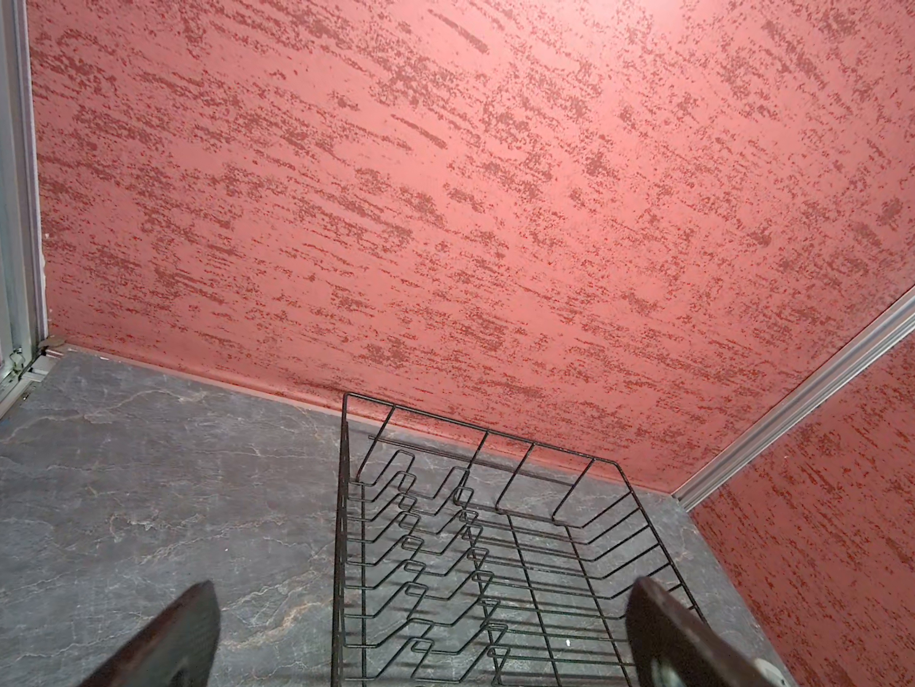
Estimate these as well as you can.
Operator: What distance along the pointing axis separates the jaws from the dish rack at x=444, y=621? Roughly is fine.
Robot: 23 cm
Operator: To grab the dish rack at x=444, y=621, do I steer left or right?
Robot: right
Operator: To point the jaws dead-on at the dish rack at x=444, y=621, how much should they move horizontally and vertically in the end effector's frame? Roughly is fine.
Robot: right: 3 cm, then down: 37 cm
